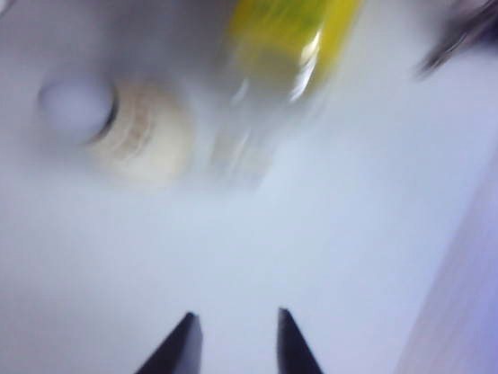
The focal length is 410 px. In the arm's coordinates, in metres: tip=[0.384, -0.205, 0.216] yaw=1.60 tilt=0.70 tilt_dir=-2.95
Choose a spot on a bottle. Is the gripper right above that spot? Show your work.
Bottle: pixel (133, 126)
Where the gripper would land: (293, 271)
Error right in the picture ≈ -0.072 m
Error up in the picture ≈ 0.069 m
Picture right, in the arm's axes = (cos(yaw), sin(yaw)) = (cos(1.60), sin(1.60)) = (-0.029, 1.000)
Picture up, in the arm's axes = (-sin(yaw), cos(yaw)) = (-1.000, -0.029)
Move = error right × picture right + error up × picture up = -0.072 × (-0.029, 1.000) + 0.069 × (-1.000, -0.029) = (-0.067, -0.074) m
New position = tip + move = (0.384, -0.205) + (-0.067, -0.074) = (0.317, -0.279) m
Length of the move = √((-0.067)² + (-0.074)²) = 0.100 m
Lined up (within 0.02 m)? 0.100 ≥ 0.02, so no
